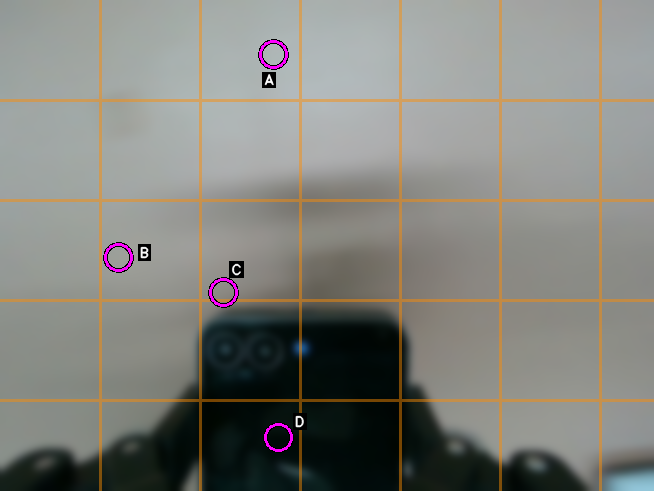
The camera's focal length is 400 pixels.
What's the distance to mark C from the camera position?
31.4 cm
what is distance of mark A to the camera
26.6 cm
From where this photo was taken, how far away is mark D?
14.0 cm
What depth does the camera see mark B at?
30.2 cm
